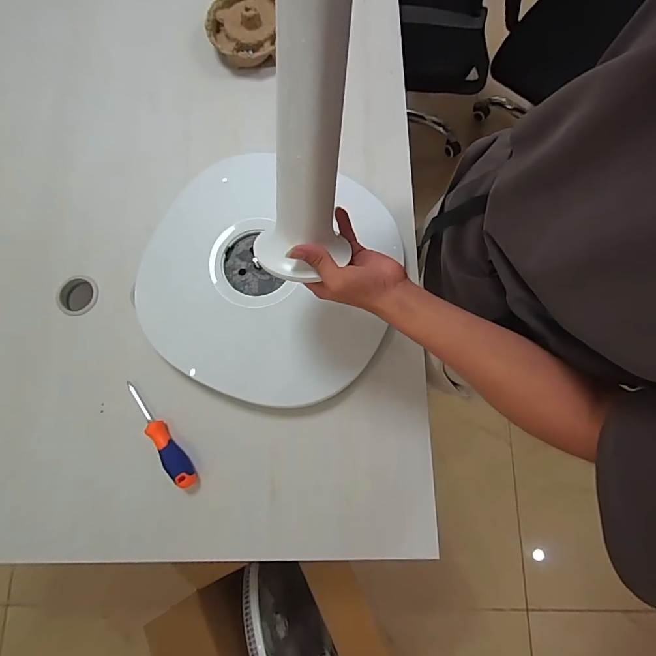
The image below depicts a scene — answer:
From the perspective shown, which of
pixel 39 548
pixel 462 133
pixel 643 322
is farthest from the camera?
pixel 462 133

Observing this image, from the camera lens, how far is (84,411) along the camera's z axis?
68.7cm

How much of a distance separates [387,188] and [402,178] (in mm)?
34

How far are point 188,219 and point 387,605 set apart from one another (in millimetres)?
1354

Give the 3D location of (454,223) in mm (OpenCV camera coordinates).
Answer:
(160, -131, 500)

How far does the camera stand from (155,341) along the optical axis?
1.873ft

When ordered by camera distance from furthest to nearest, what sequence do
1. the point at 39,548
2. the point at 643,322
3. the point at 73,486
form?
the point at 73,486 > the point at 39,548 > the point at 643,322

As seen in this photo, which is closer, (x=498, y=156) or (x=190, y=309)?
(x=498, y=156)

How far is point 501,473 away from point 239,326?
39.22 inches

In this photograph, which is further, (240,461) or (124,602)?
(124,602)

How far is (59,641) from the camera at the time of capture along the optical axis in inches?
46.86

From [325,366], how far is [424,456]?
0.231 metres

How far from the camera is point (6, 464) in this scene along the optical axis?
2.005ft

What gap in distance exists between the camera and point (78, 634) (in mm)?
1202

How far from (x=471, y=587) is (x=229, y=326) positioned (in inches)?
43.72

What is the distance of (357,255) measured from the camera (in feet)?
1.502

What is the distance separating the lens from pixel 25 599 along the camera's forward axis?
3.907ft

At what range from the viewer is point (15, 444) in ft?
2.070

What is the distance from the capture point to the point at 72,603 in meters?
1.215

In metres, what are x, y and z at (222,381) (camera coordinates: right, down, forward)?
(-0.152, 0.076, 0.569)

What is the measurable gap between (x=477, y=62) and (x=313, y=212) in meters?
0.946

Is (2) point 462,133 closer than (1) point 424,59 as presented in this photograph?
No

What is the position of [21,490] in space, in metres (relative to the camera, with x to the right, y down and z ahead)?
(-0.461, 0.244, 0.599)
